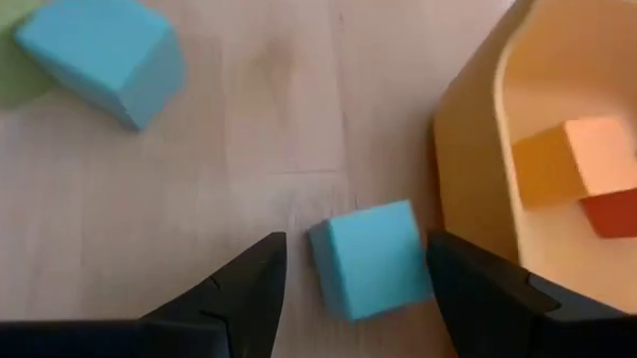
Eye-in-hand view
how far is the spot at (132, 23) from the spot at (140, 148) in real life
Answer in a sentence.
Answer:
That's roughly 0.042 m.
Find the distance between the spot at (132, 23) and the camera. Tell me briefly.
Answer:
0.103 m, roughly.
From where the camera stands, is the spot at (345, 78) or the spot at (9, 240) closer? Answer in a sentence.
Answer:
I'd say the spot at (9, 240).
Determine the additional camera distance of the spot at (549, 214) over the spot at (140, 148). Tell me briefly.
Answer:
Around 0.031 m, I think.
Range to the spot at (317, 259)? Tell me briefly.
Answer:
0.123 m or so.
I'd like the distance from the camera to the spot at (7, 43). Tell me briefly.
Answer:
Somewhere near 0.098 m.
